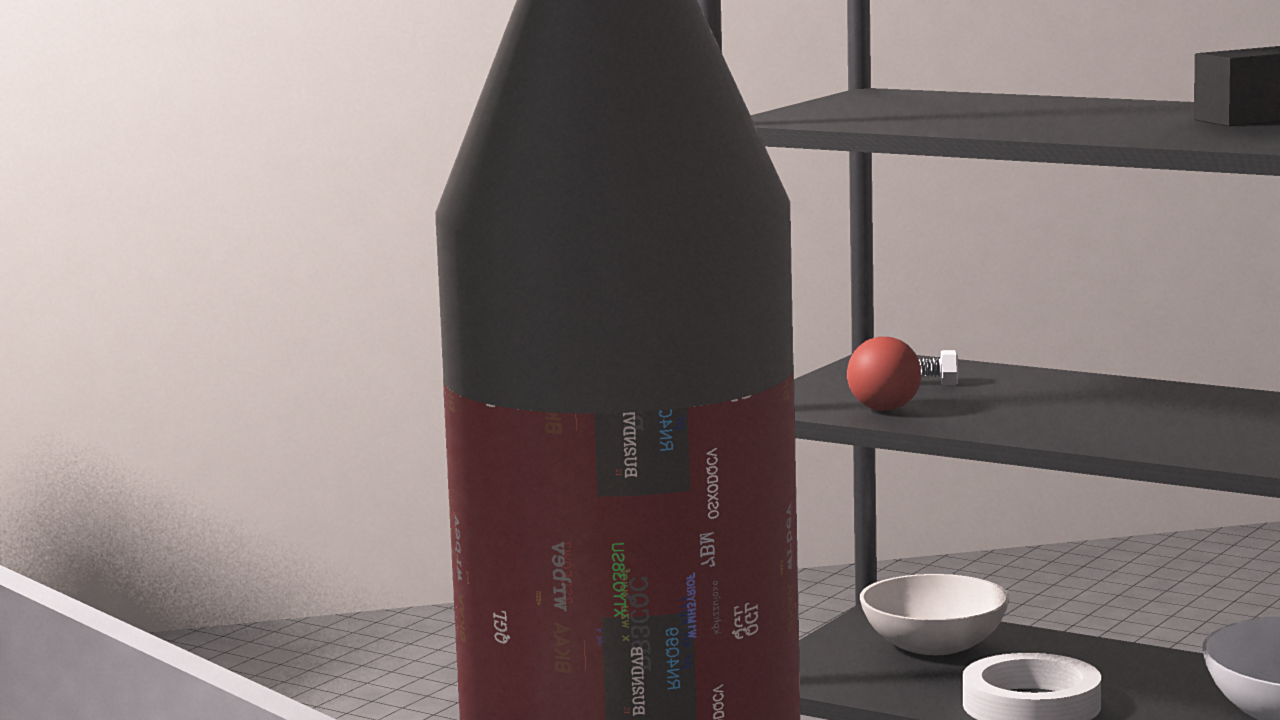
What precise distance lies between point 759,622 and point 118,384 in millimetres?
3139

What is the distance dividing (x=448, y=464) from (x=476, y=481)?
0.054 feet

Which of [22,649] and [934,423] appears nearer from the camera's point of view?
[22,649]

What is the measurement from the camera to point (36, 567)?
363.7 centimetres

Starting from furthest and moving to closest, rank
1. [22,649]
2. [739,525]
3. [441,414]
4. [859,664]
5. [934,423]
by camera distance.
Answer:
1. [441,414]
2. [859,664]
3. [934,423]
4. [22,649]
5. [739,525]

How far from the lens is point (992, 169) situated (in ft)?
12.541

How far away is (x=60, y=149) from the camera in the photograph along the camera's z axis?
3526mm

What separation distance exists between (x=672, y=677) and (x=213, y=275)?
10.233ft

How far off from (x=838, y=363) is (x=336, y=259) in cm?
158.2

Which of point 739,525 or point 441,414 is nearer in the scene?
point 739,525

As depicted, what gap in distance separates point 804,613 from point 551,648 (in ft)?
10.356

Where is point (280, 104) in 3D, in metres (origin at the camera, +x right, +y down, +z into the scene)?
(-0.488, -0.346, 3.577)

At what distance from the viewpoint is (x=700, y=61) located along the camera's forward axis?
0.543 m

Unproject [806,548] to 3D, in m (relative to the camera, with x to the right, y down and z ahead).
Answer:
(0.245, 0.277, 3.883)

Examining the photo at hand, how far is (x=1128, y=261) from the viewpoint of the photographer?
390.0cm

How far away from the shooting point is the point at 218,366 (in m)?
3.634

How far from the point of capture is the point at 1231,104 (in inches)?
74.14

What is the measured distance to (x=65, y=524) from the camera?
3.633m

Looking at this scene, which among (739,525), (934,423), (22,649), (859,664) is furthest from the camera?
(859,664)

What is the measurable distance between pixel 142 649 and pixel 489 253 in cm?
15.9

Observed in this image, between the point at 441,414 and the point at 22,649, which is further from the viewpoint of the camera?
the point at 441,414

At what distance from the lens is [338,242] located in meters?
3.634

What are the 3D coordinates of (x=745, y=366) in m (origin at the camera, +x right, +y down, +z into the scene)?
(0.022, 0.001, 0.544)
